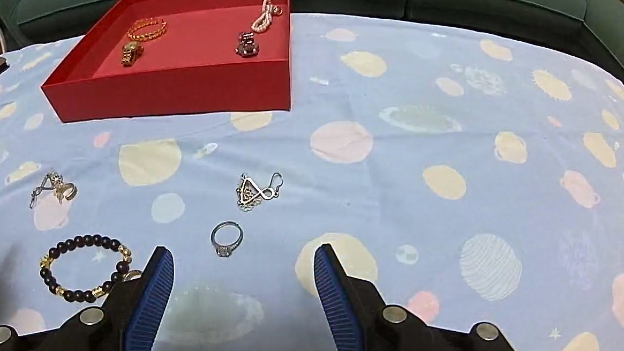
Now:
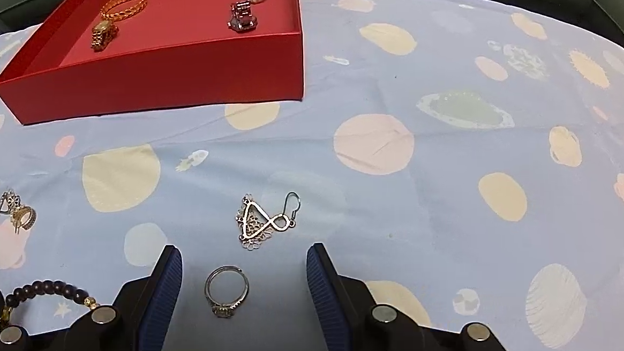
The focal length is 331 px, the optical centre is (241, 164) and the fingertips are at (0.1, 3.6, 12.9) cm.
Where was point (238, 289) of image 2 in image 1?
[235, 236]
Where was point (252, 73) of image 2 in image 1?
[252, 89]
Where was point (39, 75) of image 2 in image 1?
[78, 83]
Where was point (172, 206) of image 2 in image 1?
[189, 181]
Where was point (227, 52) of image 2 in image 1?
[233, 72]
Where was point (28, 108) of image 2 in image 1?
[68, 109]
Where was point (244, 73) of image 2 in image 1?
[246, 88]
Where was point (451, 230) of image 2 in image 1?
[397, 204]
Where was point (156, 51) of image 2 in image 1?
[176, 70]
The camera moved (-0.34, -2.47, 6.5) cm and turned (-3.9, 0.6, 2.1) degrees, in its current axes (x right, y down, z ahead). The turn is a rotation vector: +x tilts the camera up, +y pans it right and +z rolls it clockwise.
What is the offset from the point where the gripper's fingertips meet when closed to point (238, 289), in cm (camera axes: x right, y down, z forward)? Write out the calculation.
Same point in image 1: (235, 236)
Lens distortion: small
With the camera's turn undone = (235, 236) rotated by (3.9, -0.6, -2.1) degrees = (234, 213)
Disparity in y = 213 − 289 = -76 px
Pixels from centre = 213 − 164 = 49 px
Depth = (focal length × move down − pixels from centre × move ahead) / disparity = (331 × (-2.47) − 49 × 6.5) / (-76) = (-817.57 − 318.5) / (-76) = -1136.07 / (-76) = 14.9 cm
Right of the camera ≈ -0.2 cm
Down from the camera ≈ 5.9 cm
Offset = (right, down, depth) − fingertips = (-0.2, 5.9, 14.9) − (0.1, 3.6, 12.9) = (-0.3, 2.3, 2.0) cm
Between the fingers? no
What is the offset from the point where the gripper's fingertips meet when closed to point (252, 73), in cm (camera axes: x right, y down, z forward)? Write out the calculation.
Same point in image 1: (252, 89)
Lens distortion: small
With the camera's turn undone = (252, 89) rotated by (3.9, -0.6, -2.1) degrees = (245, 65)
Disparity in y = 65 − 73 = -8 px, too small to triangulate
Estimated depth ≈ 19.2 cm
Right of the camera = (x − centre x) × depth / focal length = (252 − 241) × 19.2 / 331 = 0.6 cm
Down from the camera = (y − centre y) × depth / focal length = (73 − 164) × 19.2 / 331 = -5.3 cm
Offset = (right, down, depth) − fingertips = (0.6, -5.3, 19.2) − (0.1, 3.6, 12.9) = (0.5, -8.9, 6.3) cm
Between the fingers? no
